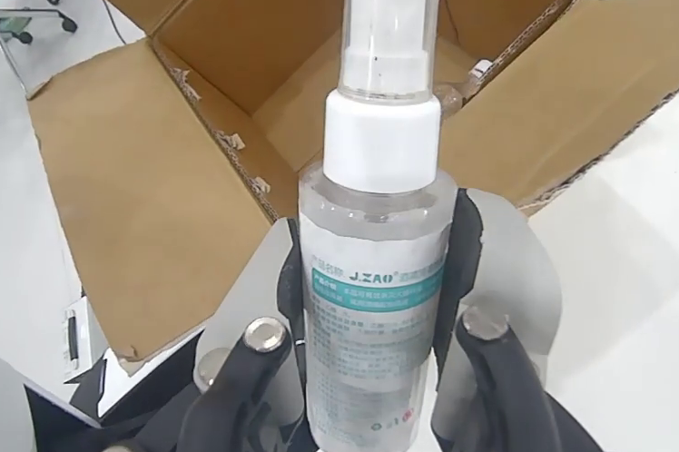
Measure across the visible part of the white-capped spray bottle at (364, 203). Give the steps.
Physical span ≈ 3.5 cm
Opposite edges: (299, 193), (451, 217)
Apparent span = √((451 − 299)² + (217 − 193)²) = 154 px
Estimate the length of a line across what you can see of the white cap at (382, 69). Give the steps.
Physical span ≈ 1.9 cm
Opposite edges: (341, 67), (432, 72)
Apparent span = √((432 − 341)² + (72 − 67)²) = 91 px
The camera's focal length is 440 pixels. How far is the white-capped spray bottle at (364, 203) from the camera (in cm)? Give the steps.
Depth = focal length × physical span / apparent span = 440 × 3.5 / 154 = 10.0 cm
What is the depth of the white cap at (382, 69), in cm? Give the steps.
Depth = focal length × physical span / apparent span = 440 × 1.9 / 91 = 9.2 cm
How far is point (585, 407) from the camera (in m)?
0.326
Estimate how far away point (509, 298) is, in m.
0.092
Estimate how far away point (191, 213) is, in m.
0.295
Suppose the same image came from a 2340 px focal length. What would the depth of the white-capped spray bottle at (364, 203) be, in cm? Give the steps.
Depth = focal length × physical span / apparent span = 2340 × 3.5 / 154 = 53.2 cm
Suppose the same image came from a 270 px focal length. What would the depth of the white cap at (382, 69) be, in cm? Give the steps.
Depth = focal length × physical span / apparent span = 270 × 1.9 / 91 = 5.6 cm
